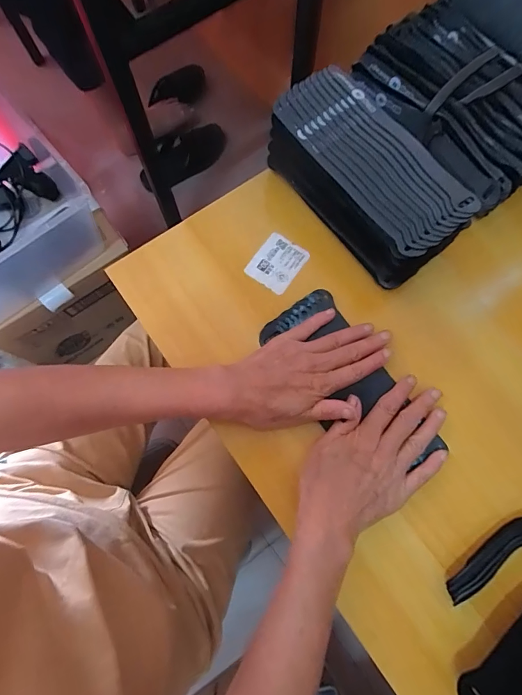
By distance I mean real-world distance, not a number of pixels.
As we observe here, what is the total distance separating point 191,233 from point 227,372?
0.176 m

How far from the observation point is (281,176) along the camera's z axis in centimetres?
43.0

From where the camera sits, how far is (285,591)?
0.298 meters

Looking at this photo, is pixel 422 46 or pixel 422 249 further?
pixel 422 46

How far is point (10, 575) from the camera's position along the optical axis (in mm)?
246

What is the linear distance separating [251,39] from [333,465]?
1290 mm

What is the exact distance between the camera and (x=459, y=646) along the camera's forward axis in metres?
0.326

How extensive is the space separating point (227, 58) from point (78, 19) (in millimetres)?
530

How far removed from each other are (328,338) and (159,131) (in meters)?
0.993

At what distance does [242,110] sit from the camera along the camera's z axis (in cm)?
109.8

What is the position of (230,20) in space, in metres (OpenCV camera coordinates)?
(-0.084, -0.890, 1.054)

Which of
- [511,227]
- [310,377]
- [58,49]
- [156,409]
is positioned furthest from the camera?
[58,49]

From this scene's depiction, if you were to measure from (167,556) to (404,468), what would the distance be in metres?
0.273

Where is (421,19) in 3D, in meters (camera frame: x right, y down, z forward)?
(0.165, -0.338, 0.399)

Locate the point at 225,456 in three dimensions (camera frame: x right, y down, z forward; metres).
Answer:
(-0.044, 0.138, 0.490)

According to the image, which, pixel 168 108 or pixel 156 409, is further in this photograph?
pixel 168 108

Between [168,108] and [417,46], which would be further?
[168,108]

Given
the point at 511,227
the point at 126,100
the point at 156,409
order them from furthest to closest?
1. the point at 126,100
2. the point at 511,227
3. the point at 156,409

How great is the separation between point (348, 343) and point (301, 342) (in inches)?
1.83

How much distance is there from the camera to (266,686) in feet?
0.878

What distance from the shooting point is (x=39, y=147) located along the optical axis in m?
0.666

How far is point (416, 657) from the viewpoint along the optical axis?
0.317 metres

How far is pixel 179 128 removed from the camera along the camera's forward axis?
1067mm
